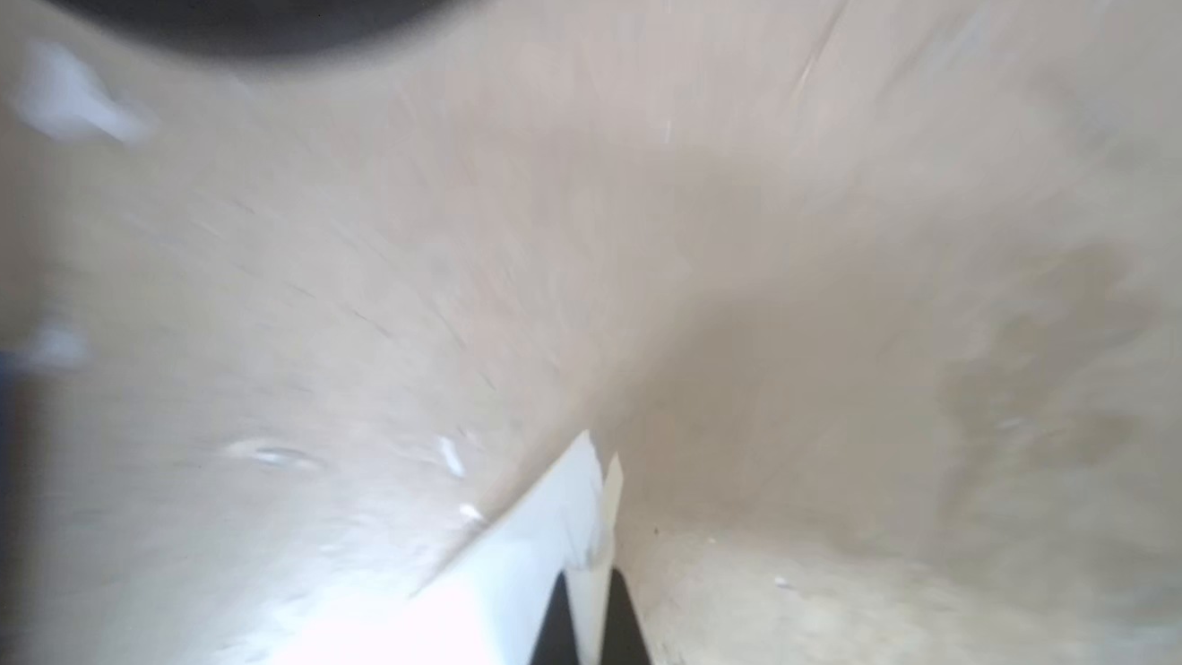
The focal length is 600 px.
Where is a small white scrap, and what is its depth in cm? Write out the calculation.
Position in the image: (60, 101)
Edge pixels: (49, 135), (99, 78)
Span in pixels = √((99 - 49)² + (135 - 78)²) = 76 px
Real span ≈ 1.9 cm
Depth = focal length · real span / span in pixels = 600 · 1.9 / 76 = 15.0 cm
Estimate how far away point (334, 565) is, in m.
0.147
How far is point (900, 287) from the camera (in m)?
0.153
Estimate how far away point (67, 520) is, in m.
0.148
